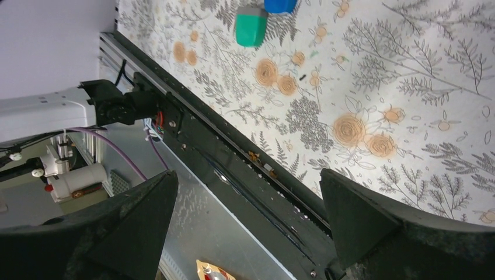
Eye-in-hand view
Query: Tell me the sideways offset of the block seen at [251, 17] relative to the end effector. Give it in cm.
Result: About 0.3 centimetres to the right, I think.
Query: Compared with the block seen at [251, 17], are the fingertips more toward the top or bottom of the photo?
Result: The fingertips are closer to the bottom edge than the block seen at [251, 17].
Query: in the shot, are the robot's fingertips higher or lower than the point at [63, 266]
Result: The robot's fingertips are higher in the shot.
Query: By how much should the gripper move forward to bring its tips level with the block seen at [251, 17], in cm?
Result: It's 27.4 centimetres.
